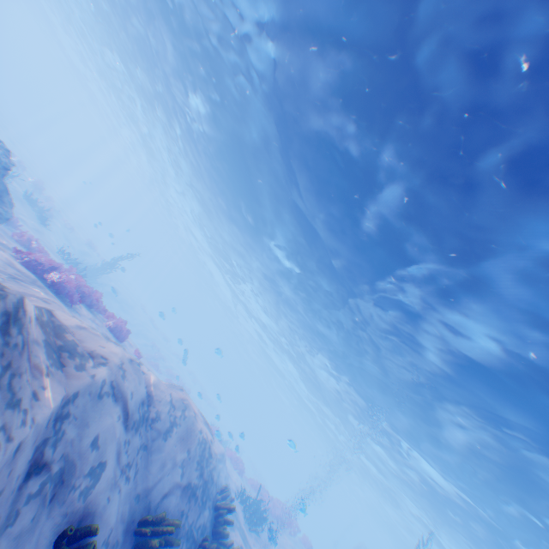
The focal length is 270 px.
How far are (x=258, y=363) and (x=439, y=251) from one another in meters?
63.0

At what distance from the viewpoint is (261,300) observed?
33.0 m

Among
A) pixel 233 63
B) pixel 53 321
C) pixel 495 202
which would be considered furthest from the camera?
pixel 233 63

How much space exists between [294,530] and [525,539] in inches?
571

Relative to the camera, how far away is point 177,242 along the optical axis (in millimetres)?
67438

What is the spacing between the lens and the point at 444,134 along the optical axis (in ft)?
24.7

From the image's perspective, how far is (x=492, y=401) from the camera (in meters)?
11.5

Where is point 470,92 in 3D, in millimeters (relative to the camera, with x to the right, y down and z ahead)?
(4717, -4386, 6605)

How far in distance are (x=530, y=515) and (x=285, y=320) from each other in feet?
68.2

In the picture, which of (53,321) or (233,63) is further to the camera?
(233,63)

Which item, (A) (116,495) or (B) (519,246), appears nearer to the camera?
(A) (116,495)

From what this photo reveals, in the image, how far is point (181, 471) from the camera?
6949mm

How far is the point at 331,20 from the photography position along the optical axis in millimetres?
8320

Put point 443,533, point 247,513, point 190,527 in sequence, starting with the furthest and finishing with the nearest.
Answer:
1. point 443,533
2. point 247,513
3. point 190,527

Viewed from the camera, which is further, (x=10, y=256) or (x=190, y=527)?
(x=10, y=256)

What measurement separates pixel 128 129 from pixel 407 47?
45597 millimetres

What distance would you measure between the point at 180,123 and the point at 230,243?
39.9ft

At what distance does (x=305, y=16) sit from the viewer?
8.93 m

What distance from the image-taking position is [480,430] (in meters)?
13.2

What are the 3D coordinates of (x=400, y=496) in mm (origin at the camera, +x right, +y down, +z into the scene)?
(13992, 24689, 30562)

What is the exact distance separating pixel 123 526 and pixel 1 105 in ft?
189

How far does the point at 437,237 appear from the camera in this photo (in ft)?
31.0

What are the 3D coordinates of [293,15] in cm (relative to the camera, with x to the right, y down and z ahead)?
(65, -872, 925)
